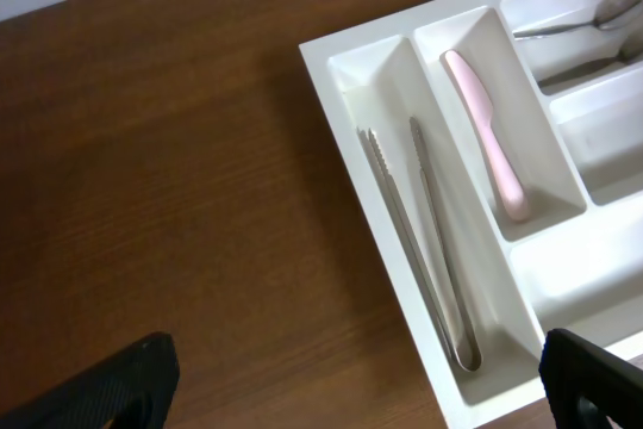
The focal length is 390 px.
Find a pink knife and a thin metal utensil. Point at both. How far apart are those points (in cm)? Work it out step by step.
Pink knife: pixel (470, 87), depth ~ 37.1 cm
Thin metal utensil: pixel (401, 216), depth ~ 35.6 cm
Offset across the image ~ 14.1 cm
Depth offset = 37.1 - 35.6 = 1.5 cm
Distance = sqrt(offset across the image**2 + depth offset**2) = sqrt(14.1**2 + 1.5**2) = 14.2 cm
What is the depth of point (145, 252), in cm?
34.2
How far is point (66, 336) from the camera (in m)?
0.329
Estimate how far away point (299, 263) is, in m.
0.346
